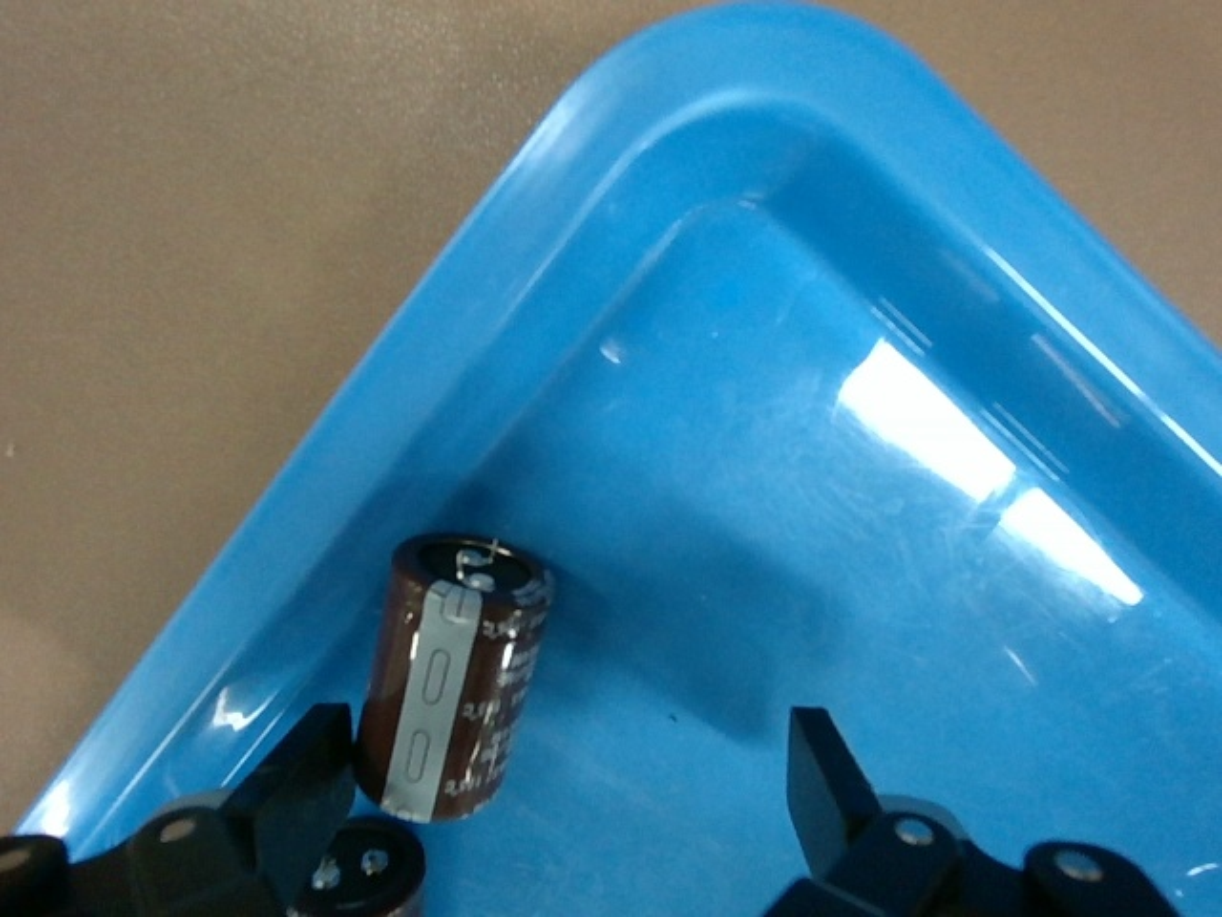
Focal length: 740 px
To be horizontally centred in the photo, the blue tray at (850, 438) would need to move left.
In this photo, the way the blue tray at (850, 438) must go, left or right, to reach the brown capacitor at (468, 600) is left.
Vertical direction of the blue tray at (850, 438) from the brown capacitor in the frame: up
